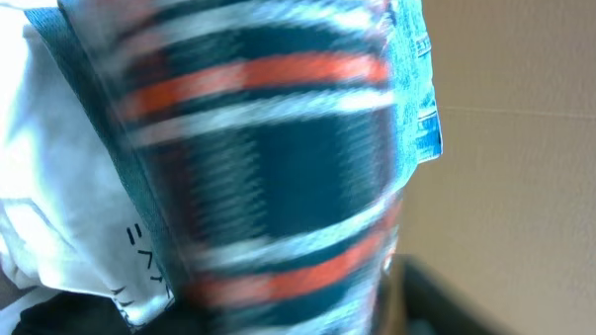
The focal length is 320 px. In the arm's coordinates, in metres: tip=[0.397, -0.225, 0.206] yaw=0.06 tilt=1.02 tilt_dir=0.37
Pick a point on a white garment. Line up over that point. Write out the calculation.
White garment: at (71, 224)
Where the gripper would land: (112, 198)
Gap right in the image ≈ -0.017 m
Gap up in the image ≈ -0.009 m
Image right, in the arm's axes = (cos(yaw), sin(yaw)) = (cos(0.06), sin(0.06)) = (0.998, 0.060)
Image up, in the arm's axes = (-sin(yaw), cos(yaw)) = (-0.060, 0.998)
Move = gap right × image right + gap up × image up = -0.017 × (0.998, 0.060) + (-0.009) × (-0.060, 0.998) = (-0.016, -0.010) m
Goal = tip + move = (0.397, -0.225) + (-0.016, -0.010) = (0.381, -0.235) m
Distance to move = √((-0.016)² + (-0.010)²) = 0.019 m
Lined up before moving (within 0.02 m)? 0.019 < 0.02, so yes
